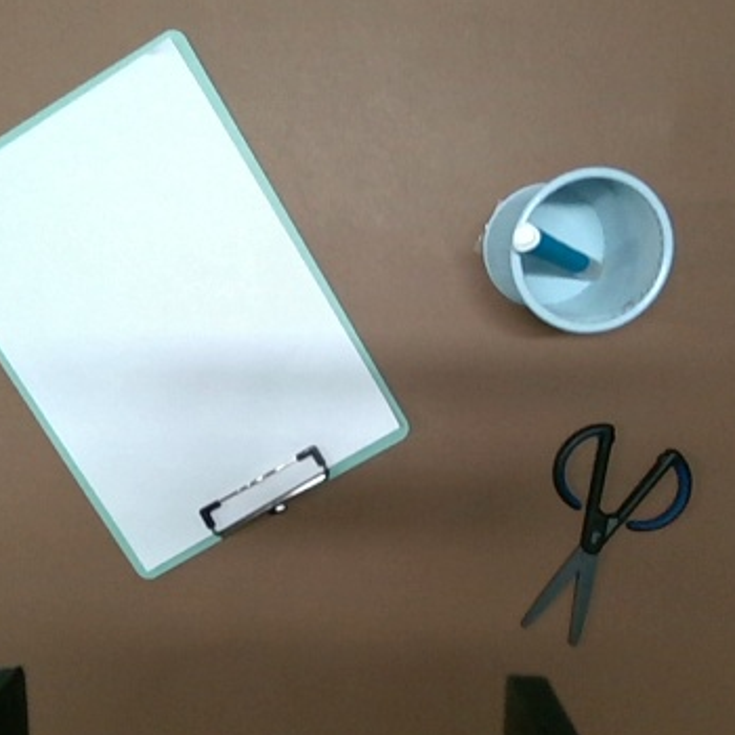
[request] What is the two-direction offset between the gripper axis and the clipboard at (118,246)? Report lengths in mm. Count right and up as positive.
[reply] (-124, +116)
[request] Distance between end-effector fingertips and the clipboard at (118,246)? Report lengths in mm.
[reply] 432
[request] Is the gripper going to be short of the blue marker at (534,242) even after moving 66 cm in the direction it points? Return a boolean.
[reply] false
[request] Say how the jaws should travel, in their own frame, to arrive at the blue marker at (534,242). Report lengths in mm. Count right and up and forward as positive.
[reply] (+123, +110, +276)
